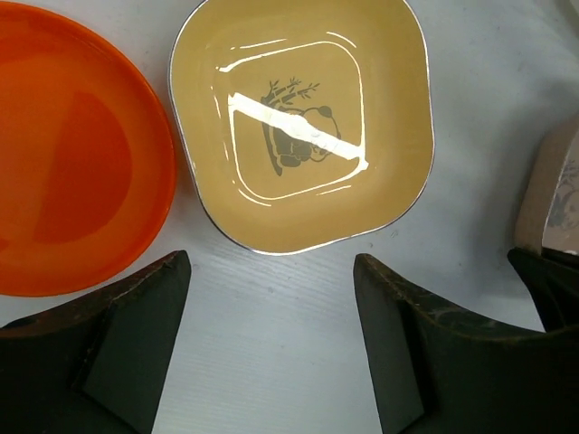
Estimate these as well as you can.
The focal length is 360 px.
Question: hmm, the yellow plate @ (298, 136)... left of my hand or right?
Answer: right

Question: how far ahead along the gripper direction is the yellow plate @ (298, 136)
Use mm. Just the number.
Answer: 105

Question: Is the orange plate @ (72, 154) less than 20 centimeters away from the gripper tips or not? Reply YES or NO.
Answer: YES

